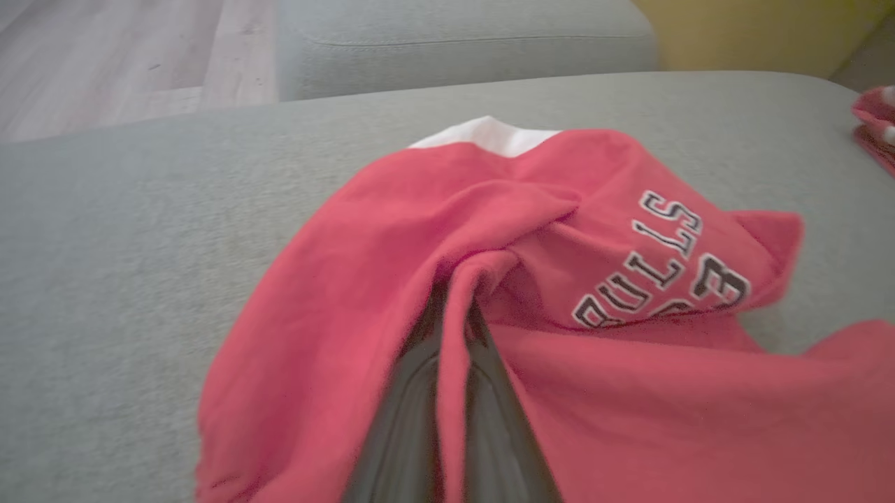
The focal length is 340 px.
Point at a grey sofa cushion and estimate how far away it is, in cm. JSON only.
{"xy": [359, 46], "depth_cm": 39.4}
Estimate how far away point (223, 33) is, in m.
1.074
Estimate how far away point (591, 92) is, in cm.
27.2
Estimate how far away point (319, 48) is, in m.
0.393
